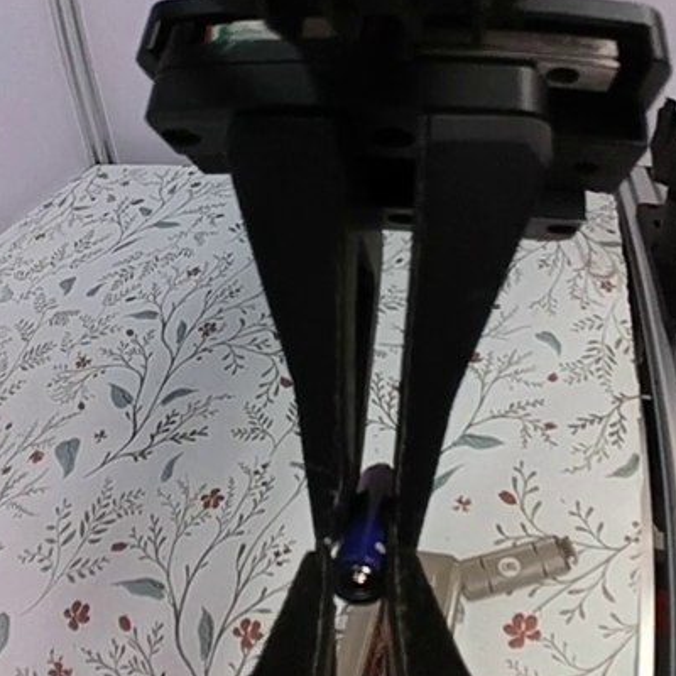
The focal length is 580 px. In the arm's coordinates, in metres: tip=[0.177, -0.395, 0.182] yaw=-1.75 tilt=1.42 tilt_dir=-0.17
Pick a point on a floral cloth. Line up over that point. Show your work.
Floral cloth: pixel (63, 490)
Going straight down, the gripper lands at: (359, 572)
Offset right in the image: about -0.201 m
Offset up in the image: about 0.138 m
Image right, in the arm's axes = (cos(yaw), sin(yaw)) = (cos(-1.75), sin(-1.75)) = (-0.178, -0.984)
Image up, in the arm's axes = (-sin(yaw), cos(yaw)) = (0.984, -0.178)
Move = offset right * image right + offset up * image up = -0.201 * (-0.178, -0.984) + 0.138 * (0.984, -0.178) = (0.172, 0.173) m
New position = tip + move = (0.177, -0.395) + (0.172, 0.173) = (0.349, -0.222) m
Length of the move = sqrt(0.172^2 + 0.173^2) = 0.244 m
Already lined up (within 0.02 m)? 0.244 >= 0.02, so no
